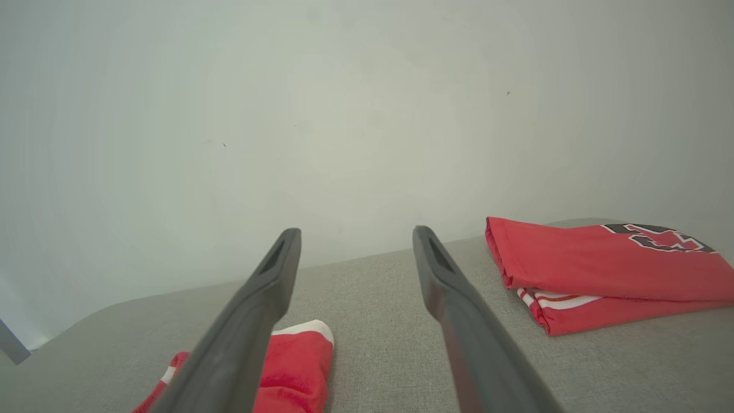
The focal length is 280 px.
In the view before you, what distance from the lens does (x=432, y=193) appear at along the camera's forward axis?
61.1 cm

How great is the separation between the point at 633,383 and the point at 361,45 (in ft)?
1.98

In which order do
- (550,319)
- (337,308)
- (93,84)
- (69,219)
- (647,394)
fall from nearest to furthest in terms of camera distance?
(647,394), (550,319), (337,308), (93,84), (69,219)

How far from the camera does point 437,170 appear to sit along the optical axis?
1.947 feet

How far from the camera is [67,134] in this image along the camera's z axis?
0.65m

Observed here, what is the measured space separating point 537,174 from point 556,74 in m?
0.18

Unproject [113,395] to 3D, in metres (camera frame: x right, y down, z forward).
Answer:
(-0.294, 0.194, 0.309)

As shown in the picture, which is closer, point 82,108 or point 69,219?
point 82,108

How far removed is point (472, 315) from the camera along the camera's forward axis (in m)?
0.07

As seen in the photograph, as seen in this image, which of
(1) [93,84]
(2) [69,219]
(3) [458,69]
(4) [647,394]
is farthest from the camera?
(2) [69,219]

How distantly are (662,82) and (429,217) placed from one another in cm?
49.8

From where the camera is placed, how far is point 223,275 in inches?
29.23

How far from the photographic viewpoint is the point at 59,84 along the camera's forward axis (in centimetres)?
60.7

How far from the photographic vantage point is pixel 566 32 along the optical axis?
490mm

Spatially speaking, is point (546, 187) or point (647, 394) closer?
point (647, 394)

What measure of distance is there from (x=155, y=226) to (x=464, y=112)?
0.79 metres

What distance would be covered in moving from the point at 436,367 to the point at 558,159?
517 millimetres

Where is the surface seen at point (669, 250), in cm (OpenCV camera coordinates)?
(31.5, 2.5, 28.2)

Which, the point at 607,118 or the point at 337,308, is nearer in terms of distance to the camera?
the point at 337,308

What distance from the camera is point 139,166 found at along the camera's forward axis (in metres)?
0.66

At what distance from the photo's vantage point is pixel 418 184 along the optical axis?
60.7 cm

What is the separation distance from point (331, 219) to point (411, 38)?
1.299 feet

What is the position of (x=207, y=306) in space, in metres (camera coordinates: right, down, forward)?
(-0.263, 0.128, 0.455)
